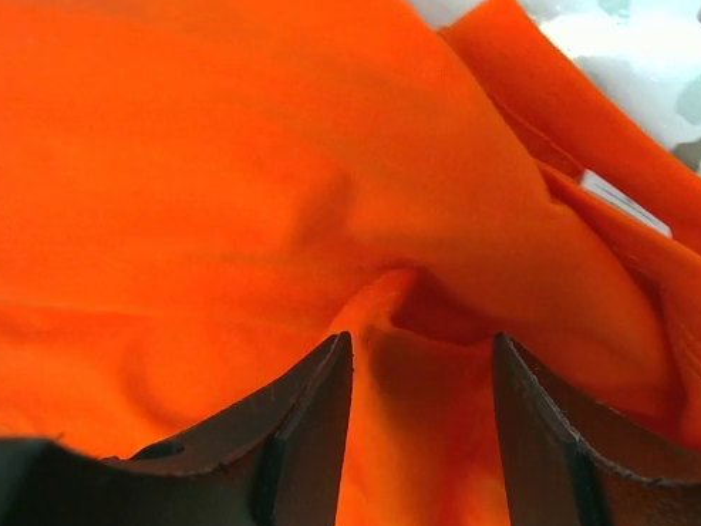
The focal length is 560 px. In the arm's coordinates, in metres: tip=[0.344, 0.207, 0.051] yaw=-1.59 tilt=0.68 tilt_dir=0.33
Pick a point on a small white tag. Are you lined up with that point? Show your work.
Small white tag: pixel (592, 181)
Going straight down, the gripper lands at: (424, 342)
Error right in the picture ~ 0.041 m
Error up in the picture ~ 0.044 m
Picture right, in the arm's axes = (cos(yaw), sin(yaw)) = (cos(-1.59), sin(-1.59)) = (-0.019, -1.000)
Picture up, in the arm's axes = (-sin(yaw), cos(yaw)) = (1.000, -0.019)
Move = error right * picture right + error up * picture up = 0.041 * (-0.019, -1.000) + 0.044 * (1.000, -0.019) = (0.043, -0.042) m
New position = tip + move = (0.344, 0.207) + (0.043, -0.042) = (0.387, 0.165) m
Length of the move = sqrt(0.043**2 + (-0.042)**2) = 0.060 m
Lined up (within 0.02 m)? 0.060 >= 0.02, so no
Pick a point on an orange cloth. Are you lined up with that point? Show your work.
Orange cloth: pixel (229, 158)
Going straight down, the gripper lands at: (424, 342)
Error right in the picture ~ -0.057 m
Error up in the picture ~ 0.049 m
Picture right, in the arm's axes = (cos(yaw), sin(yaw)) = (cos(-1.59), sin(-1.59)) = (-0.019, -1.000)
Picture up, in the arm's axes = (-sin(yaw), cos(yaw)) = (1.000, -0.019)
Move = error right * picture right + error up * picture up = -0.057 * (-0.019, -1.000) + 0.049 * (1.000, -0.019) = (0.050, 0.056) m
New position = tip + move = (0.344, 0.207) + (0.050, 0.056) = (0.394, 0.263) m
Length of the move = sqrt(0.050**2 + 0.056**2) = 0.075 m
Lined up (within 0.02 m)? 0.075 >= 0.02, so no
